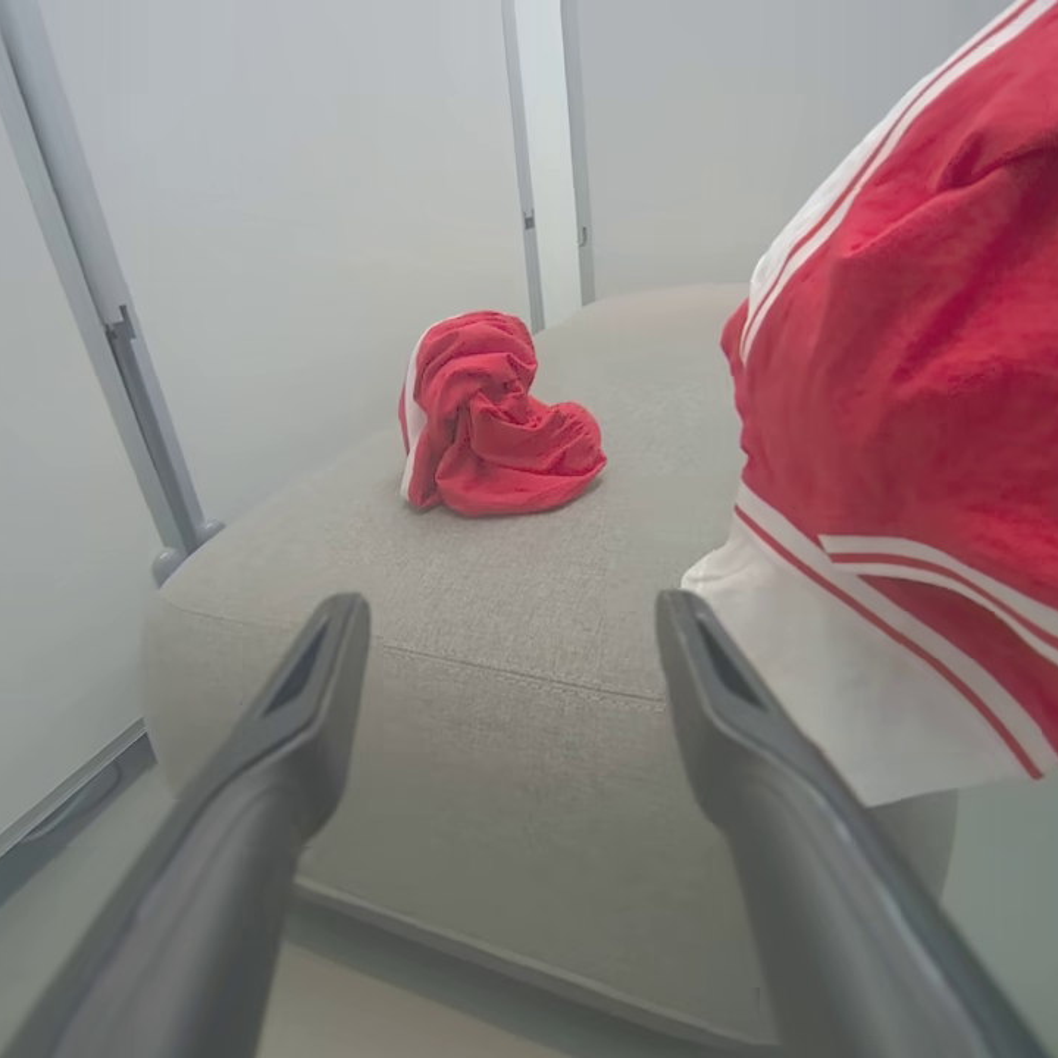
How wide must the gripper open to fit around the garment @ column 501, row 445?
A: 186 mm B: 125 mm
B
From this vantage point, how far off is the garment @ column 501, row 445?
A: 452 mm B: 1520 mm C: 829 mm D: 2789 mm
A
